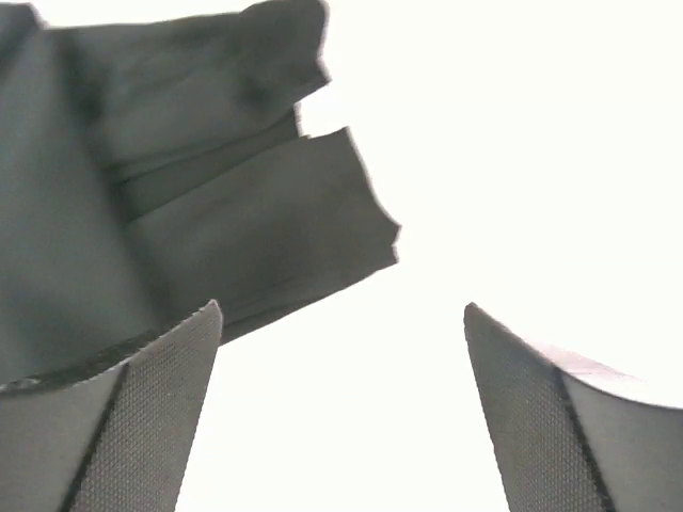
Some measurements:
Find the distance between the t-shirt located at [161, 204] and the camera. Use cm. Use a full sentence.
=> The depth of the t-shirt located at [161, 204] is 27.0 centimetres.
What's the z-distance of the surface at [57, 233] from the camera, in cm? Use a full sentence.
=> The z-distance from the camera to the surface at [57, 233] is 24.8 centimetres.
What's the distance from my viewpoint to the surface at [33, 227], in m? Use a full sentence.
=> In this image, the depth of the surface at [33, 227] is roughly 0.243 metres.
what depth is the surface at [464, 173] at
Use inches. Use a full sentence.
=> The depth of the surface at [464, 173] is 14.4 inches.
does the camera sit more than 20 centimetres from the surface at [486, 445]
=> yes
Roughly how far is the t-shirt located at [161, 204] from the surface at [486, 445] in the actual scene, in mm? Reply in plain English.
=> Straight-line distance, the t-shirt located at [161, 204] to the surface at [486, 445]: 338 millimetres.
